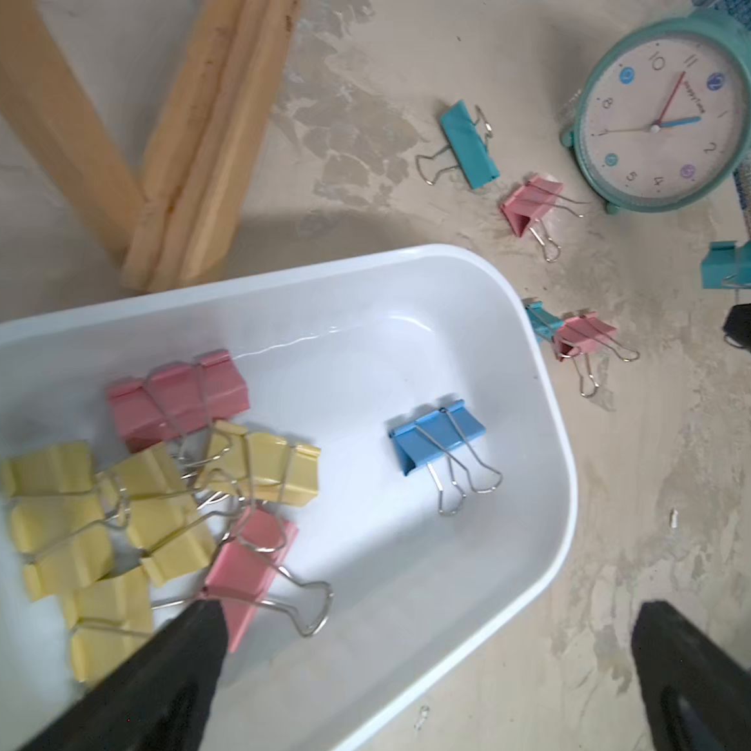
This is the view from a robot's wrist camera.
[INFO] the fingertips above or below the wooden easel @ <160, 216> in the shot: below
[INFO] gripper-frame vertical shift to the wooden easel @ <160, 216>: 6.5 cm up
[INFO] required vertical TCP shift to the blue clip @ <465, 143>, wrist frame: 8.7 cm up
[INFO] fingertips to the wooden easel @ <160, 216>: 16.2 cm
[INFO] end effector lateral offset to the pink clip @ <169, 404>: 11.3 cm left
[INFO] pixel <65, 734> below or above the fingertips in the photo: below
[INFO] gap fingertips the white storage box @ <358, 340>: 16.9 cm
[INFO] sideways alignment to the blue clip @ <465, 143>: 2.1 cm right
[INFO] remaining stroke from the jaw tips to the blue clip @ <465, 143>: 26.7 cm
